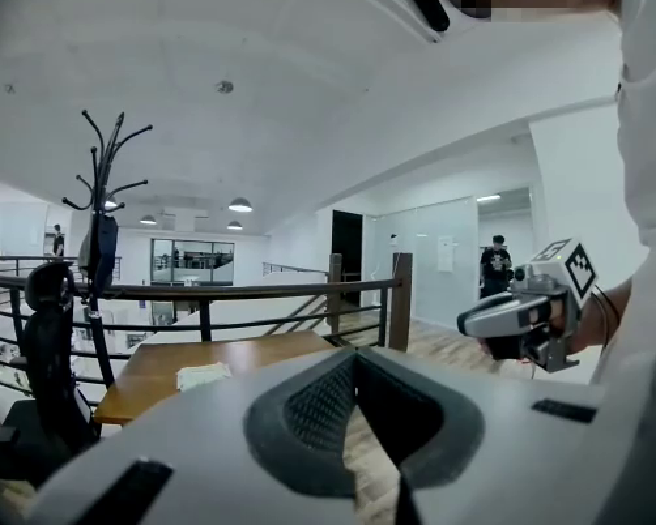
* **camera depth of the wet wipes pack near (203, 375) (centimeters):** 63
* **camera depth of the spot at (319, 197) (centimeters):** 327
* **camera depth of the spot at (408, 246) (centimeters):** 407
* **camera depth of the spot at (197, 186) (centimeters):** 499
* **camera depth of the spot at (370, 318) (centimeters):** 418
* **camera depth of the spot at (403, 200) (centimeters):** 421
